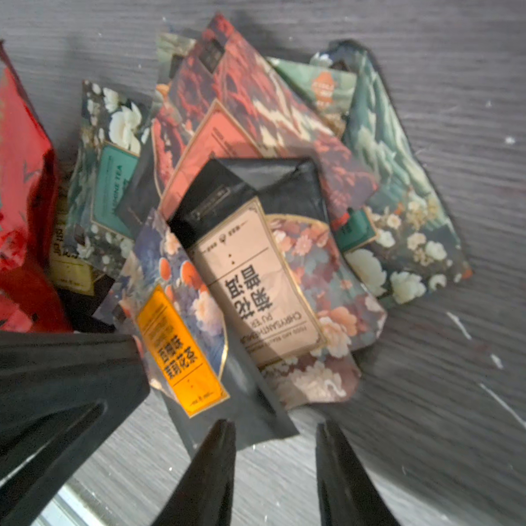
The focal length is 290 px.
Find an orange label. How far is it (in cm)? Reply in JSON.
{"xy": [171, 346], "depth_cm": 10.8}
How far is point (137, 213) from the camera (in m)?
0.120
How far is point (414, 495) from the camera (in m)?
0.100
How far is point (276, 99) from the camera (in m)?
0.087
